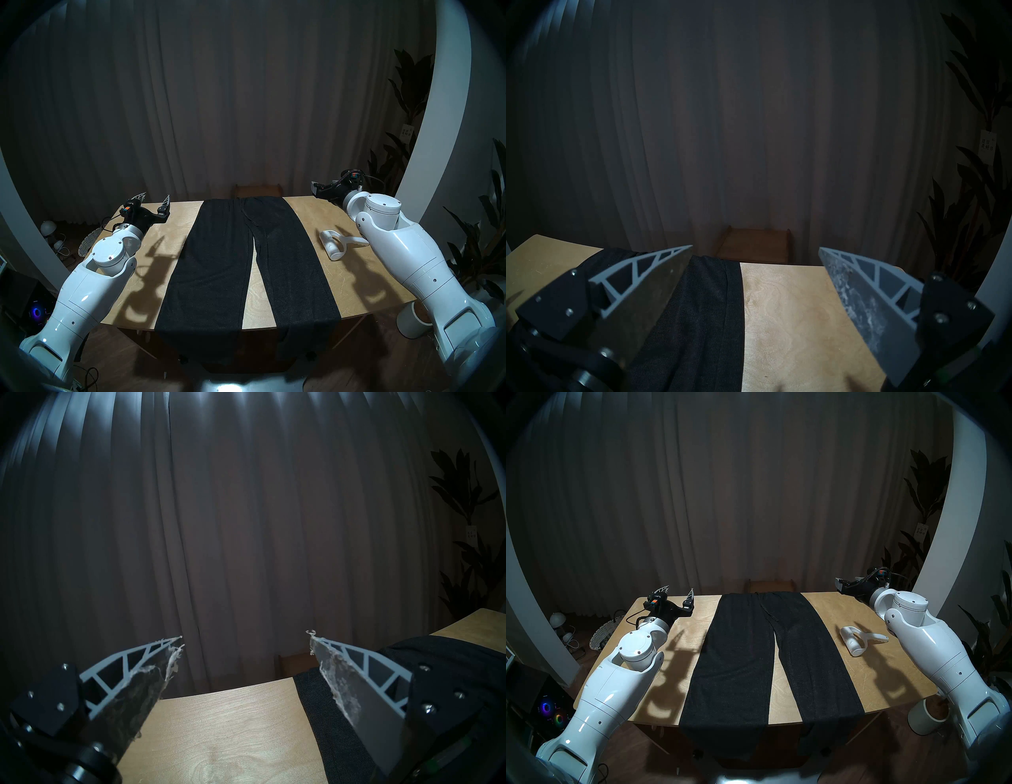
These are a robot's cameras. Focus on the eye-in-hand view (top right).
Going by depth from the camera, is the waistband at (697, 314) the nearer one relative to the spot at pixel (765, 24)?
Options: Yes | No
Yes
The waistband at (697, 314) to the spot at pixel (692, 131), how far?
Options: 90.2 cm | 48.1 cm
90.2 cm
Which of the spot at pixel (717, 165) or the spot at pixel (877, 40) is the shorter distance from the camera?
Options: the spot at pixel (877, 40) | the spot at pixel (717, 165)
the spot at pixel (877, 40)
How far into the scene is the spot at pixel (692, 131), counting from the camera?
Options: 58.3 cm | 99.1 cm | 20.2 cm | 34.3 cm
99.1 cm
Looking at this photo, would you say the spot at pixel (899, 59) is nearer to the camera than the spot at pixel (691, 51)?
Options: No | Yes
Yes
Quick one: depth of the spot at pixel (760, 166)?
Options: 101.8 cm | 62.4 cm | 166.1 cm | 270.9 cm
101.8 cm
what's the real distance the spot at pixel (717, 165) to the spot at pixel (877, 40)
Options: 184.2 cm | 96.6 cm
96.6 cm
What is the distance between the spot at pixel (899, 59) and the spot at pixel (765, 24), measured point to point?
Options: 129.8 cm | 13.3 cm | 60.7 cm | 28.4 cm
60.7 cm
